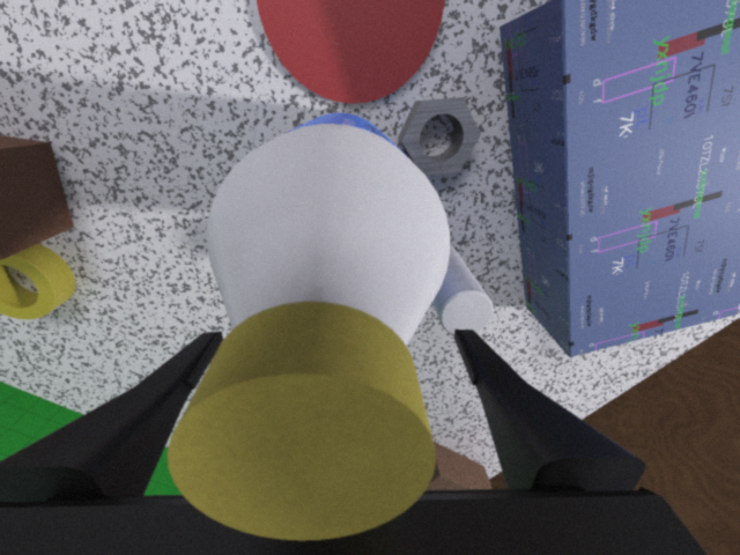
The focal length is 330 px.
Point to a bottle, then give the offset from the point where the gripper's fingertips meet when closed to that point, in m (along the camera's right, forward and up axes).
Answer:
(316,372), offset (0.007, -0.096, 0.013)

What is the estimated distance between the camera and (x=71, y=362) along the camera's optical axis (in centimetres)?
26.9

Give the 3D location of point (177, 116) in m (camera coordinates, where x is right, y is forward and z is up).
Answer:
(-0.111, 0.192, 0.093)

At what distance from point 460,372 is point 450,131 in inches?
7.85

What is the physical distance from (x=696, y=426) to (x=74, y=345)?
724 millimetres

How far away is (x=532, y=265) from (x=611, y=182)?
0.078 metres

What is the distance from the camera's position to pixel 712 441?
439 millimetres

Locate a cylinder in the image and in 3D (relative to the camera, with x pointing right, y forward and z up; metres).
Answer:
(461, 298), at (0.043, 0.156, -0.010)

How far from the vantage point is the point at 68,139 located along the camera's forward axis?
0.638 ft

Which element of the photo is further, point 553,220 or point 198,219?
point 198,219

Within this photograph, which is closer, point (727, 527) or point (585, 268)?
point (585, 268)

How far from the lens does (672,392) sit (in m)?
0.502

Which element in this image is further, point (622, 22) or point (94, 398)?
point (94, 398)

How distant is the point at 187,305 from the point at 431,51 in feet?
0.767

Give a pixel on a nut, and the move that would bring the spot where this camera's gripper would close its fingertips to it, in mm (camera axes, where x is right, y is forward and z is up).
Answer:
[459,140], offset (63, 65, 101)

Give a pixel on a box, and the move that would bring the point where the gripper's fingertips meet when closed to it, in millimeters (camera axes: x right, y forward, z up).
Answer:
[626,165], offset (132, 30, 74)

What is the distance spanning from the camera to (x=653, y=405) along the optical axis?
510mm

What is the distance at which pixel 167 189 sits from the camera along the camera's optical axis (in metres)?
0.210

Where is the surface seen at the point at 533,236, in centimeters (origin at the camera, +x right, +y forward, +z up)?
(10.4, 21.3, 2.6)

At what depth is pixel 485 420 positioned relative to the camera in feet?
1.074

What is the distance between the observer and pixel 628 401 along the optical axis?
0.539 metres
